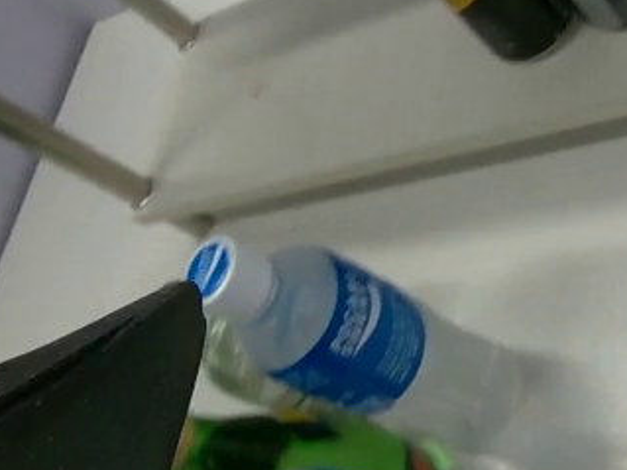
- Estimate the distance that separates the point at (114, 256) and the point at (331, 63).
A) 22.9 in
B) 7.1 in
C) 41.2 in
D) 12.7 in
- D
- Check which of the point at (331, 63) and the point at (114, 256) is farther from the camera.
A) the point at (114, 256)
B) the point at (331, 63)
- A
- How far is the point at (4, 445) from me, looking through this camera?
A) 3.6 in
B) 1.8 in
- A
- Let me know whether the point at (295, 160) is farther from the camera than 10 in.
A) No
B) Yes
- B
- What depth does the camera see the point at (24, 36) at?
A) 39.1 in
B) 63.0 in
- A
- What's the camera depth reading for the point at (403, 447)?
A) 28.0 in
B) 16.8 in
C) 46.8 in
D) 78.0 in
- B
